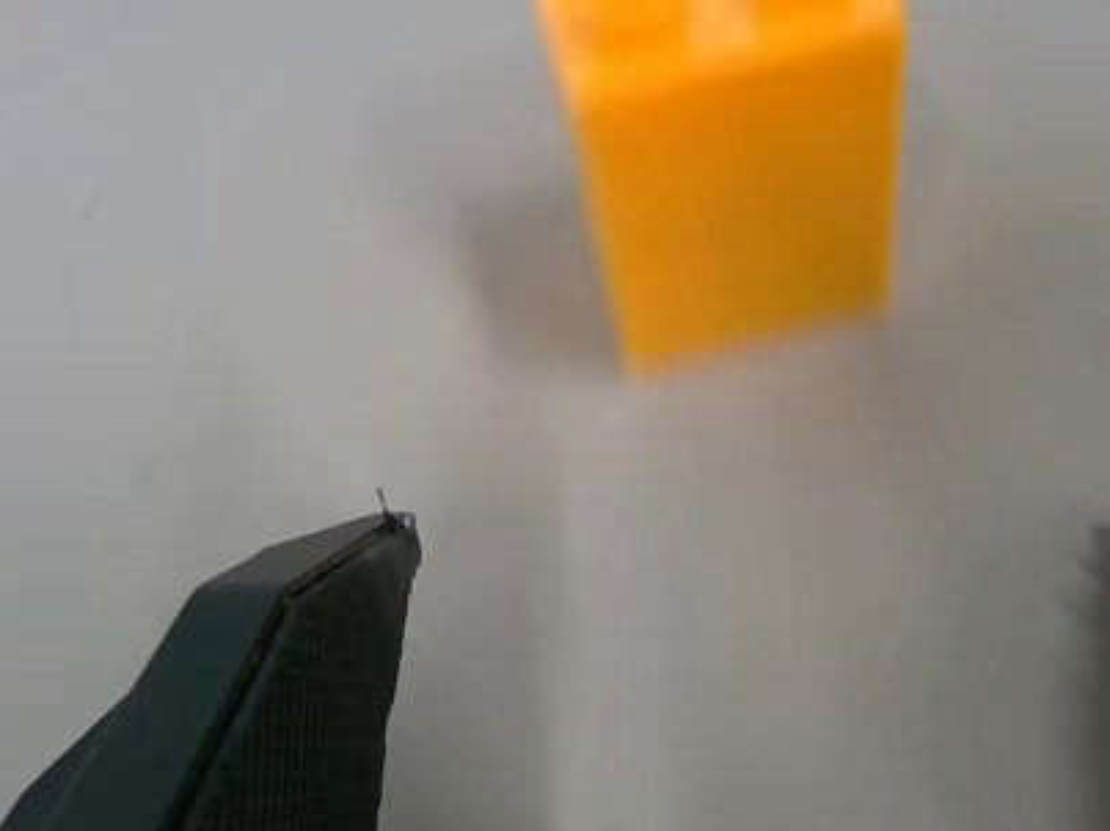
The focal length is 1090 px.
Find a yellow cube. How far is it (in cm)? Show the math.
Pixel: (720, 17)
Edges: (577, 130), (905, 47)
Span in the image = √((905 − 577)² + (130 − 47)²) = 338 px
Physical span ≈ 3.1 cm
Distance from the camera = focal length × physical span / span in the image = 1090 × 3.1 / 338 = 10.0 cm
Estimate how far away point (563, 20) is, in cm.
10.1
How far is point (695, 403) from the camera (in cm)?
12.5
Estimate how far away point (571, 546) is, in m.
0.116
